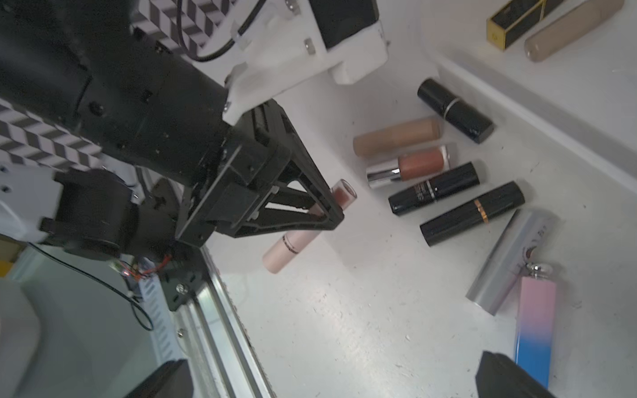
1. I'm trying to tell which is farther from the camera, the point at <109, 195> or the point at <74, 37>.
point at <109, 195>
2. Along the viewing direction, how far away is the point at <413, 127> in centimetres? A rough figure will do. Leave out the unit.
28
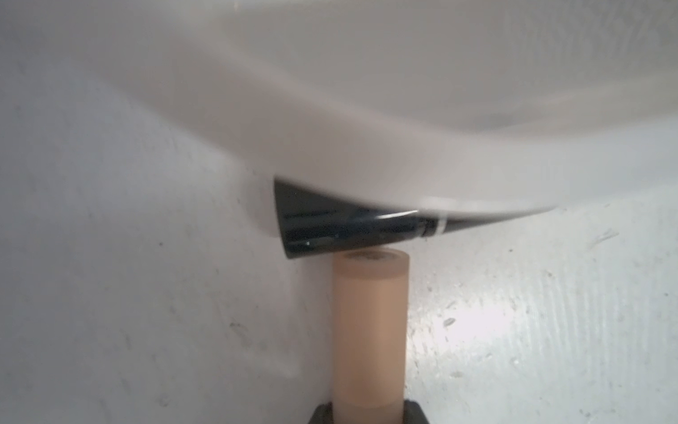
3. Along the viewing direction, how far away is the point at <455, 420> in centimetres? A rough figure will do. Leave out the unit.
10
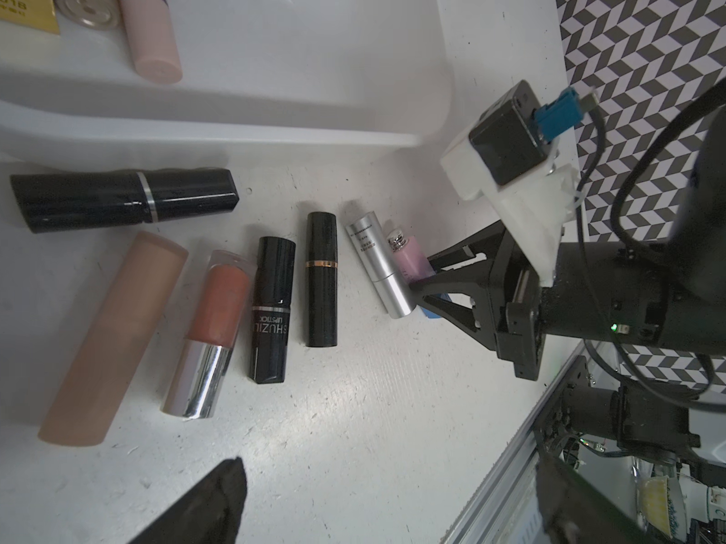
4. Along the viewing direction, how far away is the point at <284, 162> in centimetres? A rough figure will do. Leave out the unit.
19
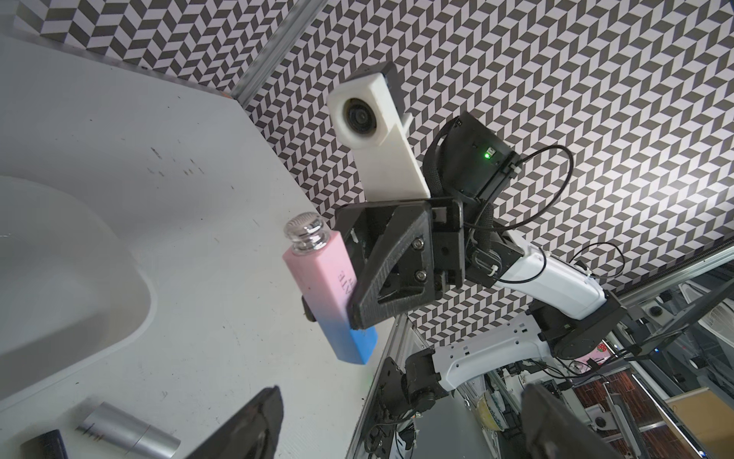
5. Along the viewing direction, how far away is the point at <431, 328> in centimetres? A rough figure will do. Leave out the unit.
84
